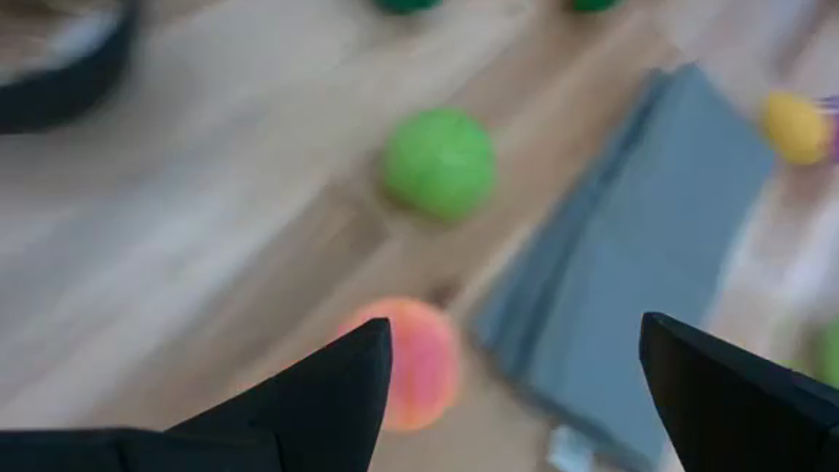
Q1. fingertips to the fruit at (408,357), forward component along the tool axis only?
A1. 55 mm

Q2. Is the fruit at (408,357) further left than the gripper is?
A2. yep

